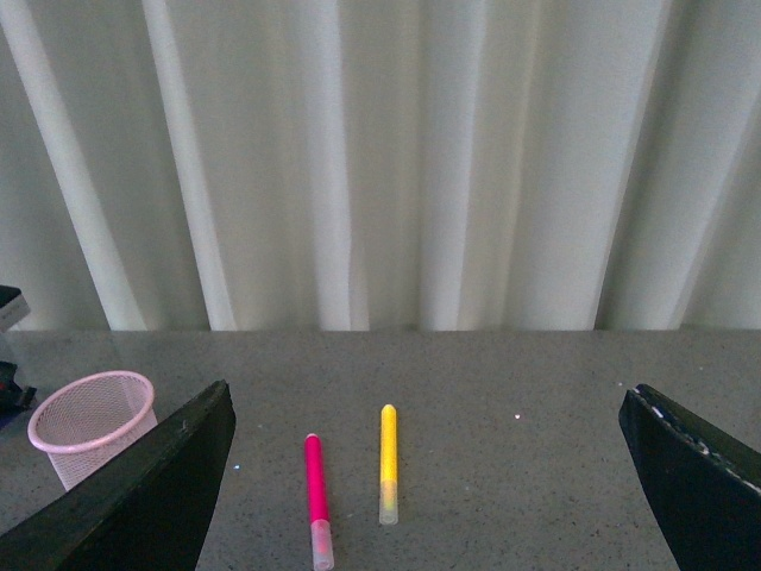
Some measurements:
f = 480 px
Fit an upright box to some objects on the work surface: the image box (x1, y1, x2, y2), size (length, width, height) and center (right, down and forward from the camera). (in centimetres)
1. yellow marker: [379, 404, 398, 525]; [12.2, 1.5, 1.5]; [0.8, 16.3, 44.3] cm

